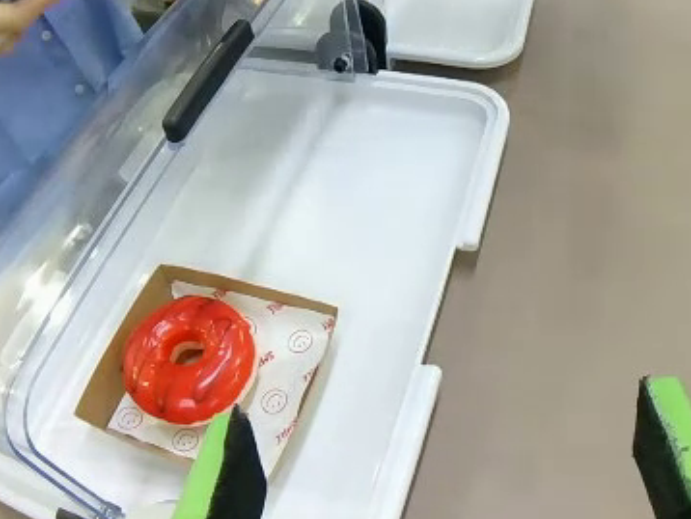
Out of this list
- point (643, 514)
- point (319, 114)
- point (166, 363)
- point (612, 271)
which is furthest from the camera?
point (319, 114)

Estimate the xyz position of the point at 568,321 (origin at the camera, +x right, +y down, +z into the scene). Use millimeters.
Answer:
(156, 45, 475)

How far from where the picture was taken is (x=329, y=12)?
1.972 ft

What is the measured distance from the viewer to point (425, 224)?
1.753ft

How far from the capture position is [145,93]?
0.38 metres

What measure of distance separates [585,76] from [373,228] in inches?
10.73

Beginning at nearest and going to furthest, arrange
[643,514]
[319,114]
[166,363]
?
[643,514], [166,363], [319,114]

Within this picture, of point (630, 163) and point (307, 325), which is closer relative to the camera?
point (307, 325)

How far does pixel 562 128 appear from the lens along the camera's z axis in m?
0.59

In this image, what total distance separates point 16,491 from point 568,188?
0.47 metres

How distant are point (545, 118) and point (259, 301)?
0.31 meters

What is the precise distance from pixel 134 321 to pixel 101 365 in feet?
0.14

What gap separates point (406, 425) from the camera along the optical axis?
0.42m

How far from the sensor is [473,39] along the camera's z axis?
0.66 metres

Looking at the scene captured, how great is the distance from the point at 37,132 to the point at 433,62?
39.8 centimetres

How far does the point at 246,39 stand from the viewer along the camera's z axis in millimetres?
382

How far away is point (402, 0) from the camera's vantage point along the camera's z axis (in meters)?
0.72

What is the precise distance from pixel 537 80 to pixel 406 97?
13.2 cm

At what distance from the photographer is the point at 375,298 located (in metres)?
0.50

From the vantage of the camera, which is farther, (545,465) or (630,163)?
(630,163)

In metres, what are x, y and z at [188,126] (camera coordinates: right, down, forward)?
(-0.081, -0.067, 0.346)

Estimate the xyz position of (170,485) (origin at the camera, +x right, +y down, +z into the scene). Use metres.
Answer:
(-0.109, 0.141, 0.412)
